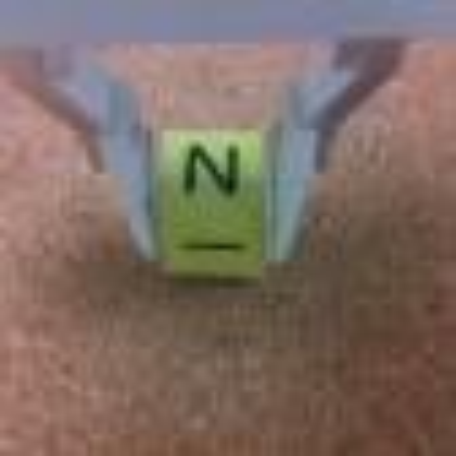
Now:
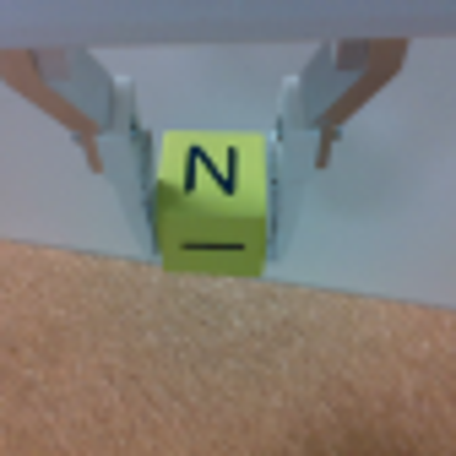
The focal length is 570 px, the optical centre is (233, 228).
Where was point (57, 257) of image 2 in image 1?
out of view
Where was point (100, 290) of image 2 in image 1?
out of view
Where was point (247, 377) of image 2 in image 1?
out of view
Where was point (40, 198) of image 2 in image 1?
out of view
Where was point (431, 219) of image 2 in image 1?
out of view
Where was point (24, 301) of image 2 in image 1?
out of view
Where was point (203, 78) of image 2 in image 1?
out of view
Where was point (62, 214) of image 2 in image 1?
out of view
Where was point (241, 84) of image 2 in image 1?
out of view
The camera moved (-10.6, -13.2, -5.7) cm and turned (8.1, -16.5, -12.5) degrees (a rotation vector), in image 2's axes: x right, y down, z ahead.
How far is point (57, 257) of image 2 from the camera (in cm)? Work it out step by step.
In image 1: out of view, so can't triangulate
Depth by eye ≈ 41.9 cm
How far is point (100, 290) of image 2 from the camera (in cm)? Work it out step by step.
In image 1: out of view, so can't triangulate
Depth by eye ≈ 39.6 cm
